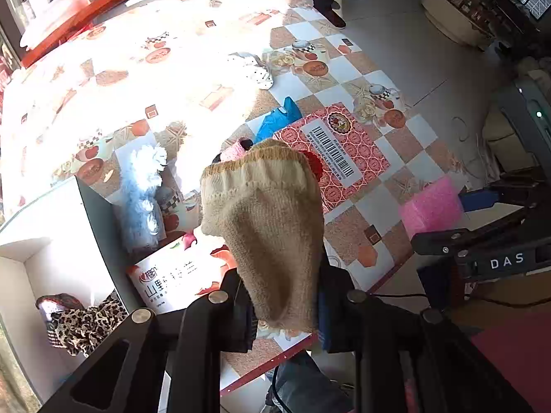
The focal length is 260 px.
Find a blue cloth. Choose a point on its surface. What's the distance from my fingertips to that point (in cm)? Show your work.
Where the fingertips would meet: pixel (285, 250), depth ≈ 13.1 cm
Blue cloth: pixel (276, 118), depth ≈ 29.5 cm
Ahead = object depth − fingertip depth = 29.5 − 13.1 = 16.4 cm
Right of the fingertips ≈ -1.0 cm
Down from the fingertips ≈ -11.2 cm
Straight-line distance = √(ahead² + right² + down²) = √(16.4² + (-1.0)² + (-11.2)²) = 19.9 cm
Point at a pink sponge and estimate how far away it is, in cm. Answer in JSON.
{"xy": [436, 208], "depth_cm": 18.9}
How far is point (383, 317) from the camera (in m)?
0.068
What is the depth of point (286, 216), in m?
0.088
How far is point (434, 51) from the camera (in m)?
1.596
